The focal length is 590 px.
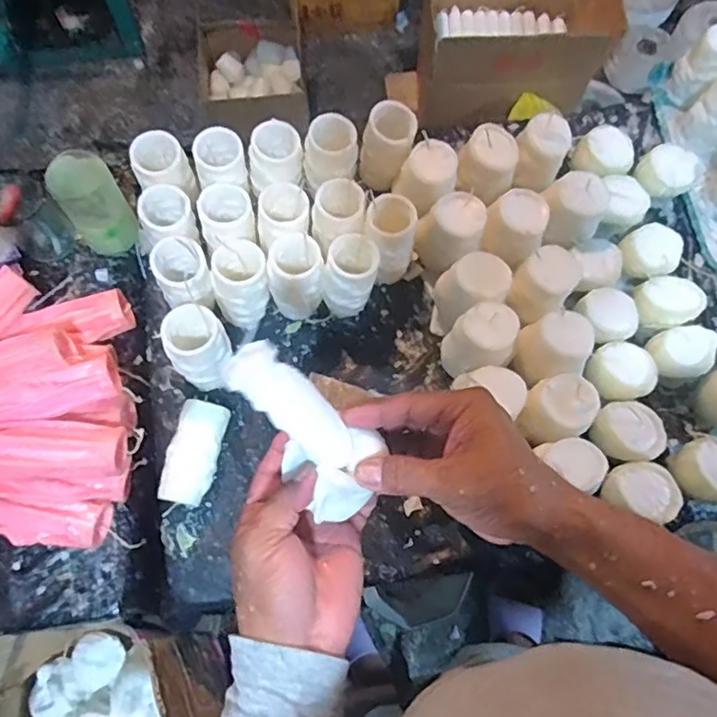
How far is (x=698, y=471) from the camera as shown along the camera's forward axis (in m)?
0.63

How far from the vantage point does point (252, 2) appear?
176.8cm

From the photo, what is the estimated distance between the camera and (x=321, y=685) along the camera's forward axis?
34.2cm

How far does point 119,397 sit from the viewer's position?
0.65 meters

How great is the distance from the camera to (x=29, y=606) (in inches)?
24.72

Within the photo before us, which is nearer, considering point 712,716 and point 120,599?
point 712,716

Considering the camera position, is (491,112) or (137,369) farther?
(491,112)

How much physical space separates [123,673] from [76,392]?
1.291 feet

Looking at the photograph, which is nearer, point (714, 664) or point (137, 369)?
point (714, 664)

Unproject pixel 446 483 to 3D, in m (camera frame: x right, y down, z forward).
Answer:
(0.055, 0.078, 0.369)

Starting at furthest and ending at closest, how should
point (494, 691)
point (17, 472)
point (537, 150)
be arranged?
point (537, 150)
point (17, 472)
point (494, 691)

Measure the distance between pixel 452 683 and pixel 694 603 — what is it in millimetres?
147

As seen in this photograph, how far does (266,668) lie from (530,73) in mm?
1282

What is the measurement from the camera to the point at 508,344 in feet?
2.13

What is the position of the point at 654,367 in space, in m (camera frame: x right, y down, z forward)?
(0.338, 0.010, 0.675)

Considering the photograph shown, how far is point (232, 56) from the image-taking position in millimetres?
1520

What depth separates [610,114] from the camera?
0.85 meters

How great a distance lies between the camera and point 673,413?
2.365ft

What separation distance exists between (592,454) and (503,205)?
29.7 centimetres

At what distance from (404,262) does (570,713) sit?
1.737 ft

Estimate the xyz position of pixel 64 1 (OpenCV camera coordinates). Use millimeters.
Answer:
(-877, -1063, 1760)

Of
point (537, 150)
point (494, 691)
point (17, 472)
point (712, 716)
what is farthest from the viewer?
point (537, 150)

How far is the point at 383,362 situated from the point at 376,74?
4.321 feet
